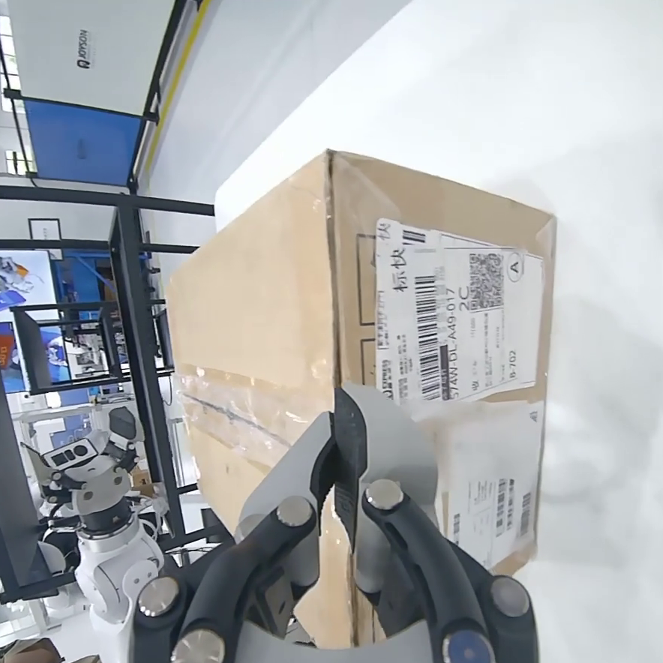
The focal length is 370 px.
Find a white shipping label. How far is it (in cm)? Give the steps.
Pixel: (451, 322)
Endpoints: (451, 401), (462, 237)
Apparent span = √((462 − 451)² + (401 − 237)²) = 164 px
Real span ≈ 7.7 cm
Depth = focal length × real span / apparent span = 370 × 7.7 / 164 = 17.4 cm
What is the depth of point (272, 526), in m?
0.08
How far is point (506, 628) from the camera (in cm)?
6.2
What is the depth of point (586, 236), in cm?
20.4
